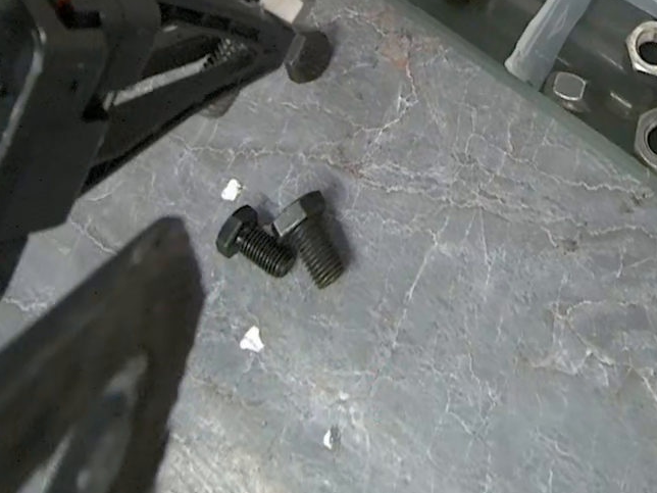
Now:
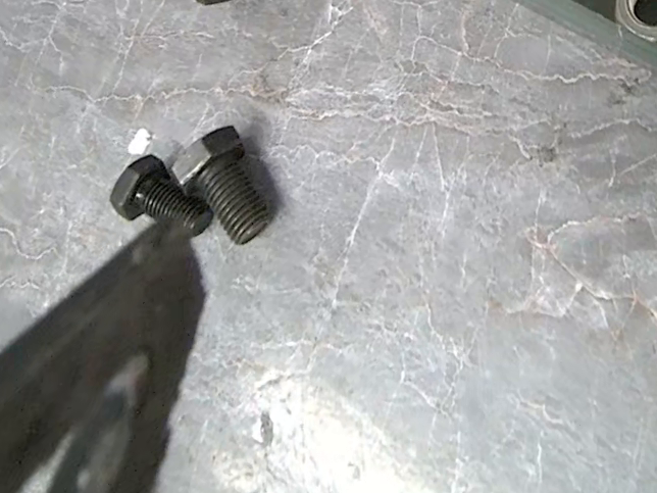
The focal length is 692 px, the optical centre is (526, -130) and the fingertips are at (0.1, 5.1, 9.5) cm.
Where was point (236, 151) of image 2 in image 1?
[320, 211]
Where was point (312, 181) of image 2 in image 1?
[379, 242]
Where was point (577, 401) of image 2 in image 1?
[582, 440]
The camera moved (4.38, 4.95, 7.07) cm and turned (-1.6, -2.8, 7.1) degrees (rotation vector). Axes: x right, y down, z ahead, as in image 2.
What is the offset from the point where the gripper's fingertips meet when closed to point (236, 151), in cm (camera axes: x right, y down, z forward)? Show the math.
Match in image 1: (320, 211)
Lens distortion: small
Corrected for the turn = (320, 211) rotated by (1.6, 2.8, -7.1) degrees = (400, 204)
Parallax in x = 400 - 236 = 164 px
Pixels from centre = 400 - 526 = -126 px
Depth = (focal length * move right - pixels from centre * move ahead) / parallax = (692 * 4.38 - (-126) * 7.07) / 164 = (3030.96 - (-890.82)) / 164 = 3921.78 / 164 = 23.9 cm
Right of the camera ≈ -10.1 cm
Down from the camera ≈ 9.1 cm
From the fingertips = (right, down, depth) - fingertips = (-10.1, 9.1, 23.9) - (0.1, 5.1, 9.5) = (-10.2, 4.0, 14.4) cm
Would the fingertips close on that exact spot? no
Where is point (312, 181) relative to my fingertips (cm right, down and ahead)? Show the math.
Match in image 1: (379, 242)
Lens distortion: small
Corrected for the turn = (379, 242) rotated by (1.6, 2.8, -7.1) degrees = (461, 228)
Parallax in x = 461 - 312 = 149 px
Pixels from centre = 461 - 526 = -65 px
Depth = (focal length * move right - pixels from centre * move ahead) / parallax = (692 * 4.38 - (-65) * 7.07) / 149 = (3030.96 - (-459.55)) / 149 = 3490.51 / 149 = 23.4 cm
Right of the camera ≈ -7.3 cm
Down from the camera ≈ 9.8 cm
From the fingertips = (right, down, depth) - fingertips = (-7.3, 9.8, 23.4) - (0.1, 5.1, 9.5) = (-7.4, 4.7, 13.9) cm
Would the fingertips close on that exact spot? no
